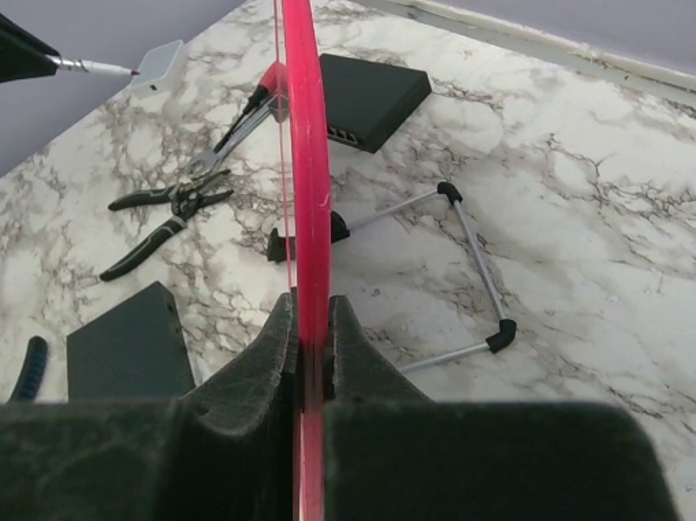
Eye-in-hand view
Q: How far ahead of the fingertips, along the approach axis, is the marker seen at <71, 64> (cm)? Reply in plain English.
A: Measured along the approach axis, the fingertips are short of the marker seen at <71, 64> by 30 cm.
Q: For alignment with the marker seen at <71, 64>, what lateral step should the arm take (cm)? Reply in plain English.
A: The lateral offset of the marker seen at <71, 64> from the gripper fingertips is 21 cm to the left.
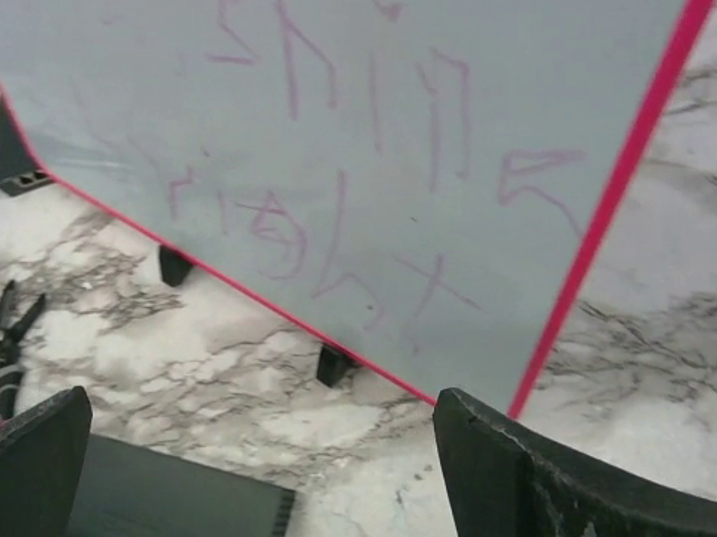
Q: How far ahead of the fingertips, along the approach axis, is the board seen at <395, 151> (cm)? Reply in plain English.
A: Measured along the approach axis, the fingertips are short of the board by 11 cm.
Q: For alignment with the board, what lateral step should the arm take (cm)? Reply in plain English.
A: The lateral offset of the board from the gripper fingertips is 5 cm to the right.
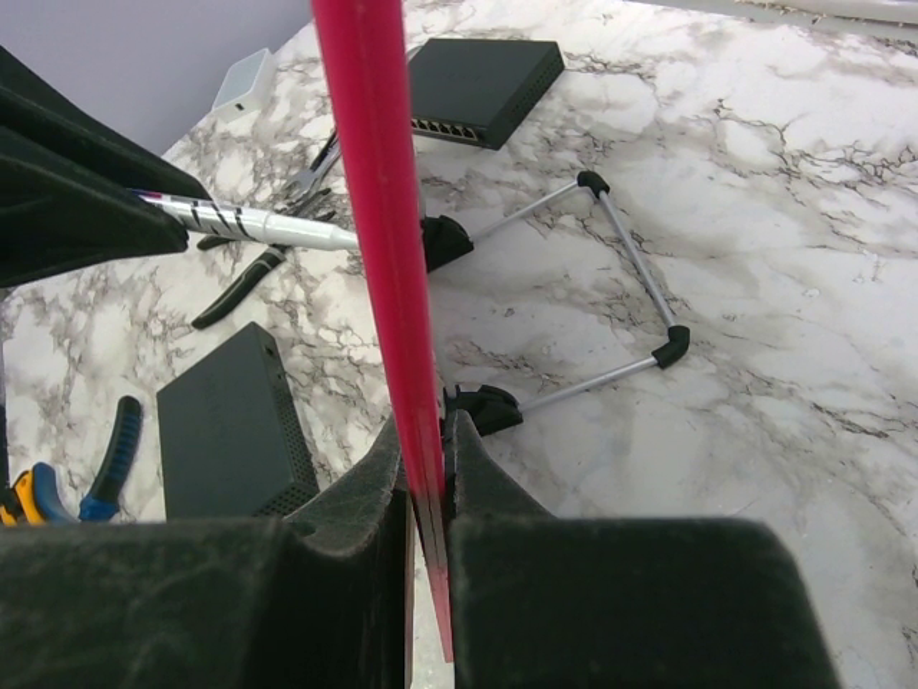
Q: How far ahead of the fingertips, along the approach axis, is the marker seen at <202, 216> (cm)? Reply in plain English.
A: Measured along the approach axis, the fingertips are short of the marker seen at <202, 216> by 6 cm.
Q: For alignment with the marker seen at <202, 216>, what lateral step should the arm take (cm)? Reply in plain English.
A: The lateral offset of the marker seen at <202, 216> from the gripper fingertips is 7 cm to the left.
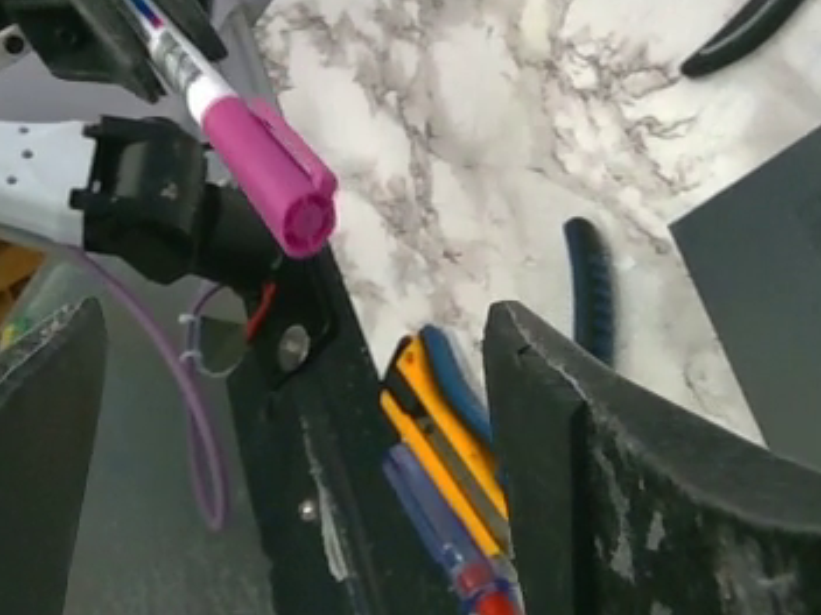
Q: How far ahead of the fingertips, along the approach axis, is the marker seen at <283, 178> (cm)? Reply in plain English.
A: Measured along the approach axis, the fingertips are short of the marker seen at <283, 178> by 2 cm.
